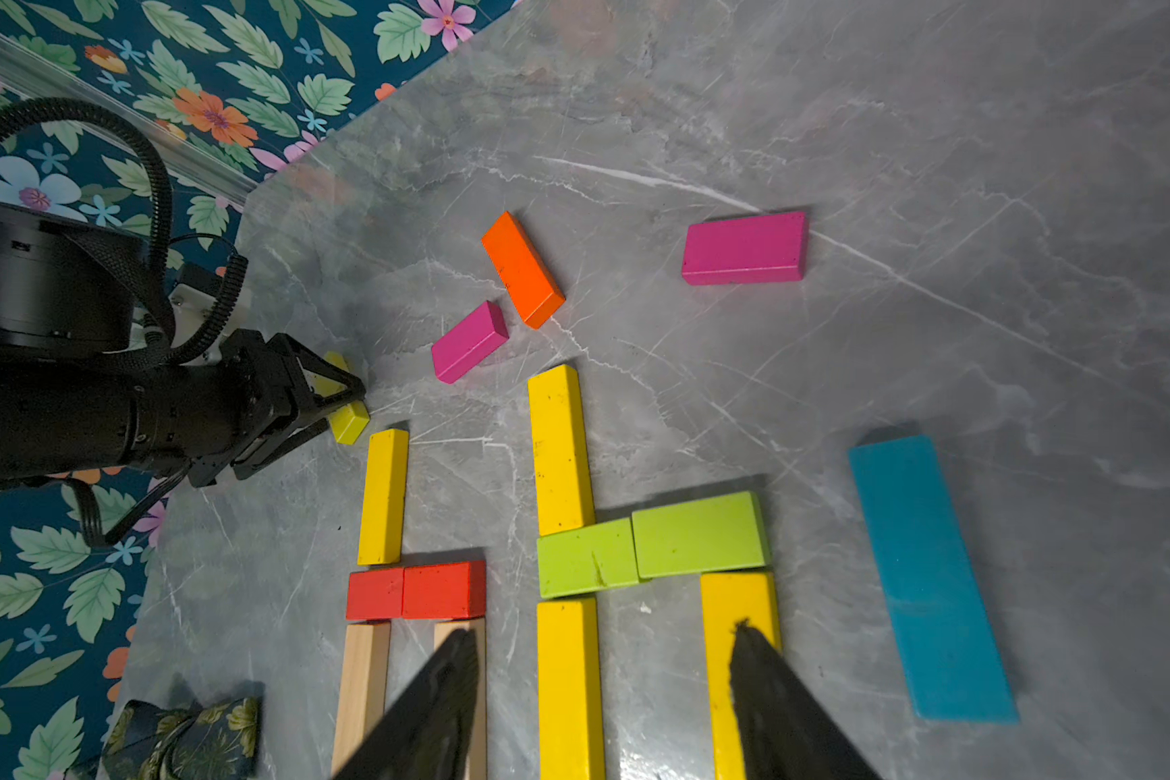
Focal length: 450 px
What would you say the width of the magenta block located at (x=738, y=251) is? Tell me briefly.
Roughly 3.2cm.
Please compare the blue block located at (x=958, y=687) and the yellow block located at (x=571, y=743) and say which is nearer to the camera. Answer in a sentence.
The closer one is the blue block.
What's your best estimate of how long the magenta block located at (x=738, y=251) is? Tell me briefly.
Best guess, 5.9cm.
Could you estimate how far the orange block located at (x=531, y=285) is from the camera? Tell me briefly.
30.6cm.
